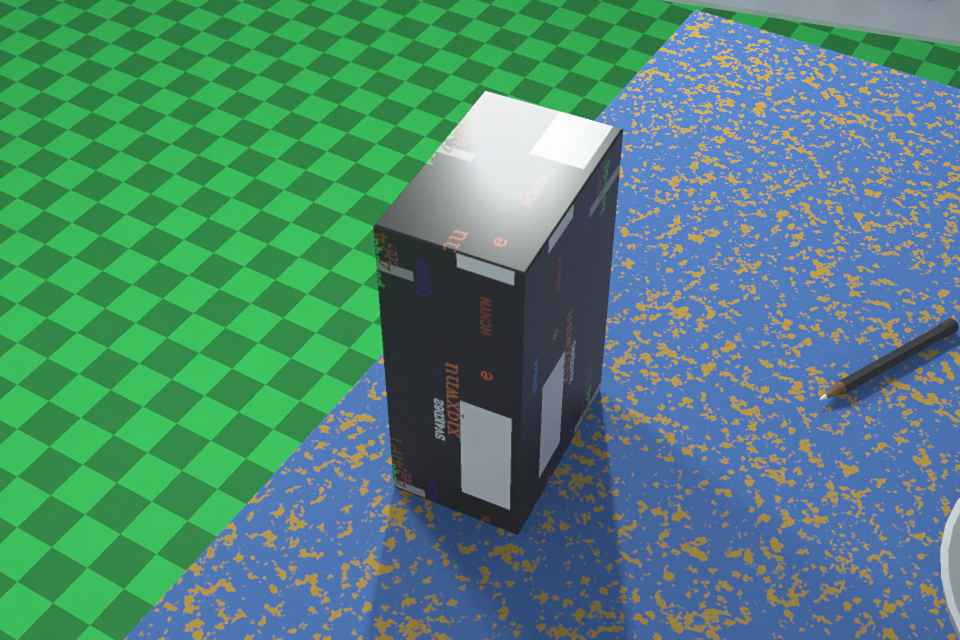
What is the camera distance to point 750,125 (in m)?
0.810

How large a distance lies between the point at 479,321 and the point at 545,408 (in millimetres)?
74

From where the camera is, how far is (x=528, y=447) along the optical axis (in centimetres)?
56.2

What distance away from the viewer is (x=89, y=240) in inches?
65.86

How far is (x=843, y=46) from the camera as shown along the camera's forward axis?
1.975 meters

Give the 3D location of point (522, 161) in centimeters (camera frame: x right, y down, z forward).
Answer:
(1.7, -6.3, 52.9)

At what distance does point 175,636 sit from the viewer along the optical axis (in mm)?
558

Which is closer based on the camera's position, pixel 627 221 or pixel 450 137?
pixel 450 137

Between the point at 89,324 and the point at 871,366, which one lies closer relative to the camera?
the point at 871,366

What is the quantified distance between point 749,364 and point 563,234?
0.640 ft

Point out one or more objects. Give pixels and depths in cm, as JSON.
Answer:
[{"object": "box", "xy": [497, 305], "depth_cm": 50.0}]

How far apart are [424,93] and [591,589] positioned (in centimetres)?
139.7

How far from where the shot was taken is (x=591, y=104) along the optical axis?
187.4cm

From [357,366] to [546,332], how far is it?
0.999 m

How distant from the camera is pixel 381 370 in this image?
666 millimetres

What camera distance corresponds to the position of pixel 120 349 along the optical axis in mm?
1537

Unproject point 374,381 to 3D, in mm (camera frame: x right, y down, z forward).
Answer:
(-52, 30, 661)

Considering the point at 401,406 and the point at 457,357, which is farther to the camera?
the point at 401,406
